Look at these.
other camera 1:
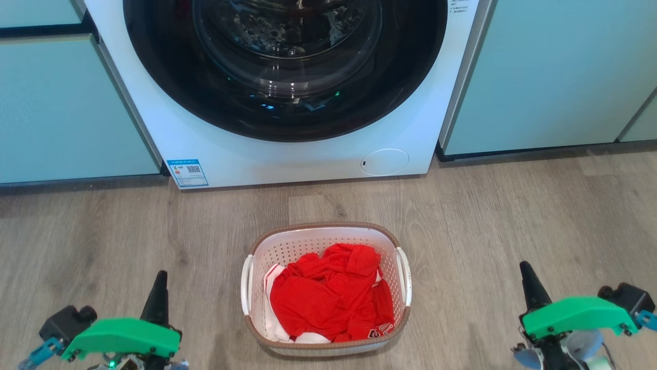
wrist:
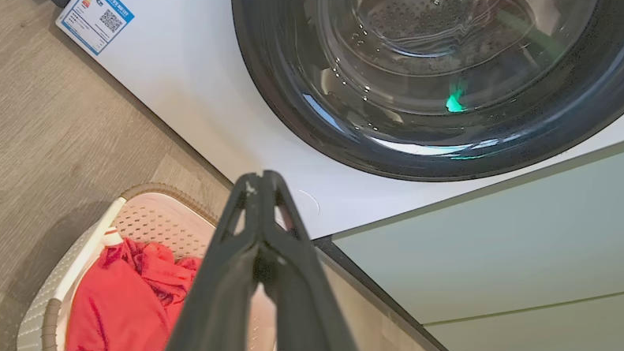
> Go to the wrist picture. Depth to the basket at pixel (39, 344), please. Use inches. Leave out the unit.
12.0
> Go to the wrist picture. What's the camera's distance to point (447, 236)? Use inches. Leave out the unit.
29.8
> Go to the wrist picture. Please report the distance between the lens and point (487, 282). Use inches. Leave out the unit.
34.0
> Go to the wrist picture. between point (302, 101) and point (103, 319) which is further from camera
point (302, 101)
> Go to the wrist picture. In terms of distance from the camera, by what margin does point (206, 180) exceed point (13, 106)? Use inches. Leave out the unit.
9.4
